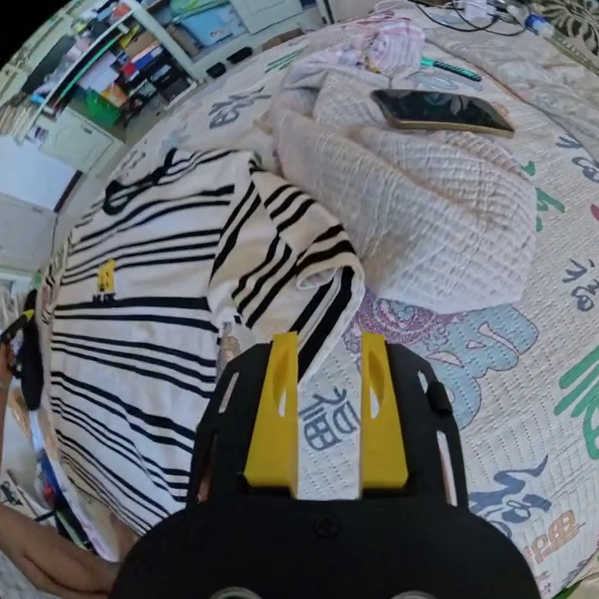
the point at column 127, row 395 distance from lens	24 cm.
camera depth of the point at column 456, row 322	16 cm.
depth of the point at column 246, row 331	21 cm.
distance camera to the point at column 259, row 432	7 cm.
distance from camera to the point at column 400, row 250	14 cm.
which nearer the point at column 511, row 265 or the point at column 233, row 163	The point at column 511, row 265.
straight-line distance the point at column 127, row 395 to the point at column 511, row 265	39 cm.
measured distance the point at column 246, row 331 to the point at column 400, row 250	14 cm.
